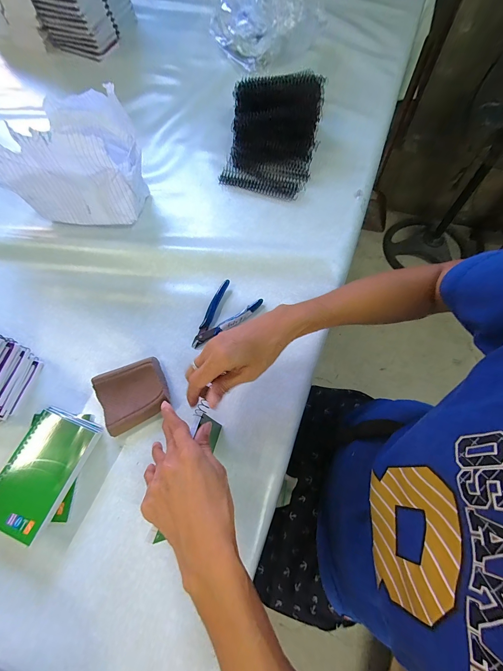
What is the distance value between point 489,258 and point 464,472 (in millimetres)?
206

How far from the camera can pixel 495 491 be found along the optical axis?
7.30 inches

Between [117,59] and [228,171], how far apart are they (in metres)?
0.527

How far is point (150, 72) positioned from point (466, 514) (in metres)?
1.068

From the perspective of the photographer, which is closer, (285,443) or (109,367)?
(285,443)

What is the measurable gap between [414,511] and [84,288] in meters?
0.537

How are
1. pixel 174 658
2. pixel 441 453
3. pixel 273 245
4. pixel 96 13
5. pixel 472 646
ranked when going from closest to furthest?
pixel 472 646
pixel 441 453
pixel 174 658
pixel 273 245
pixel 96 13

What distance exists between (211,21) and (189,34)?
6.7 cm

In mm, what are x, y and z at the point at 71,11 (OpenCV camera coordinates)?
(-420, -743, 727)

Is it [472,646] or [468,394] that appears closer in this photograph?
[472,646]

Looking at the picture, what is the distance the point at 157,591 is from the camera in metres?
0.295

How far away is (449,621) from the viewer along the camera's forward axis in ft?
0.597

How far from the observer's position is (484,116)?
38.34 inches

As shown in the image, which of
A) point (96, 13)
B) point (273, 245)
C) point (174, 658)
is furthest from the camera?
point (96, 13)

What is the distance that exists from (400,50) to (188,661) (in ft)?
4.060

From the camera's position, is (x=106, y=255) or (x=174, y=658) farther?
(x=106, y=255)

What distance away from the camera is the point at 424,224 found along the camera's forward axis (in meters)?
1.649

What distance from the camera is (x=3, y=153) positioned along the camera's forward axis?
439mm

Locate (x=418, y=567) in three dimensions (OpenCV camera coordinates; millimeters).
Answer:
(142, 199, 224)

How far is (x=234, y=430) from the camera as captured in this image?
14.53 inches

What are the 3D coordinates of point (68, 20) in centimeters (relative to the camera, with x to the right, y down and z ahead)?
(-43.9, -74.5, 74.8)

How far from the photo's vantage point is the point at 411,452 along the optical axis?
0.884 feet

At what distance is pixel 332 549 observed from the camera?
38.9 centimetres
